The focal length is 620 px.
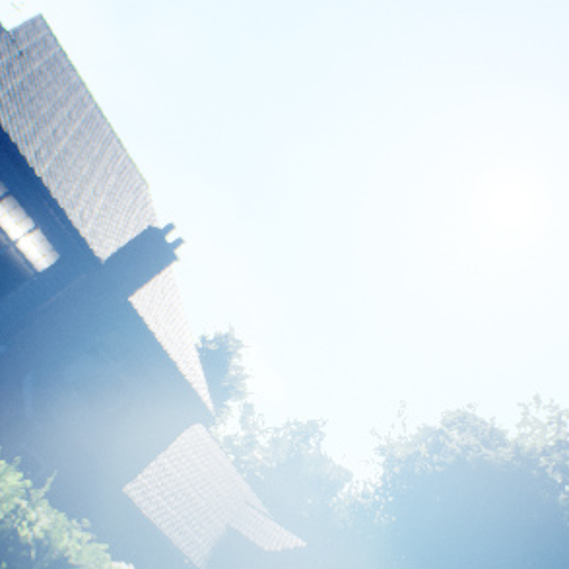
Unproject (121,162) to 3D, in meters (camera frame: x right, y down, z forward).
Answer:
(-5.10, -3.65, 21.96)

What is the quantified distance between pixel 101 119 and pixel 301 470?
54.1 meters

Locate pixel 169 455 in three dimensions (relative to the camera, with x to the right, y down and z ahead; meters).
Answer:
(-3.95, 6.14, 21.69)

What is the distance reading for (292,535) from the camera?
23.2 metres

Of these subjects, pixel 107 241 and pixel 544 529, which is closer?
pixel 107 241

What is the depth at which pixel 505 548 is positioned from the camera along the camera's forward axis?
36.7 meters

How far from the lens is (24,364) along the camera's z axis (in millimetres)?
15805

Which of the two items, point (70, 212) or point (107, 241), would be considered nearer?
point (70, 212)

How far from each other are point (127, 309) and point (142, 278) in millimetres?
975

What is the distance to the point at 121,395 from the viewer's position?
2533 centimetres

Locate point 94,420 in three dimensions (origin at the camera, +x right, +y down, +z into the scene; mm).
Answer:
(-5209, 3928, 17585)

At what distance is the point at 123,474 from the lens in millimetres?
18234

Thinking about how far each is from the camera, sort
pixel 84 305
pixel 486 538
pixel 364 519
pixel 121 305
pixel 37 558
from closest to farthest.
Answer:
pixel 37 558 → pixel 84 305 → pixel 121 305 → pixel 486 538 → pixel 364 519

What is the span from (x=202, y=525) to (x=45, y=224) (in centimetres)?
1151

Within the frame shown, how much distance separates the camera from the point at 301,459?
223 feet

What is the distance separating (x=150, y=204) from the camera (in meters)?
22.8

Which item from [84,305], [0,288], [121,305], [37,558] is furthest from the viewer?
[0,288]

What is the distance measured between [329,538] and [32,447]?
49.1 m

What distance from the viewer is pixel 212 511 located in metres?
22.7

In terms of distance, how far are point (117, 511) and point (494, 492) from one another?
97.6ft

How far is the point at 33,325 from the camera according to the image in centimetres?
1588

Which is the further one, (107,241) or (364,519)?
(364,519)

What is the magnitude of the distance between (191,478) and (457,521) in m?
27.6
